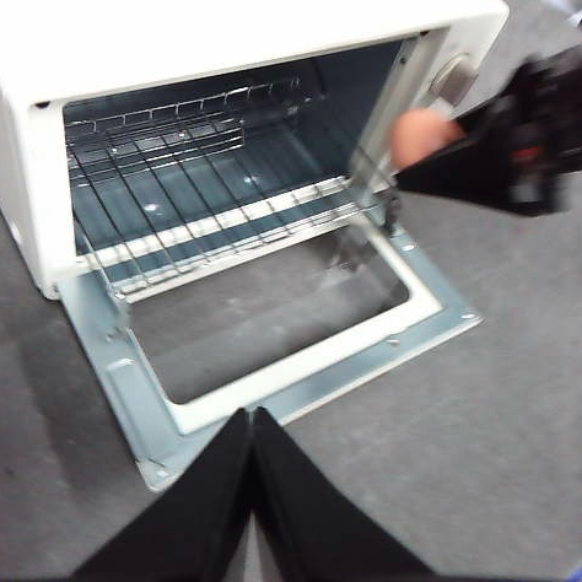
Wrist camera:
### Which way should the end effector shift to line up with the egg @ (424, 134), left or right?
Right

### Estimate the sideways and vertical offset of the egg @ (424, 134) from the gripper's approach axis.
11.3 centimeters to the right / 3.7 centimeters up

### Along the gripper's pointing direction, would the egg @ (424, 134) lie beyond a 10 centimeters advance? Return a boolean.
True

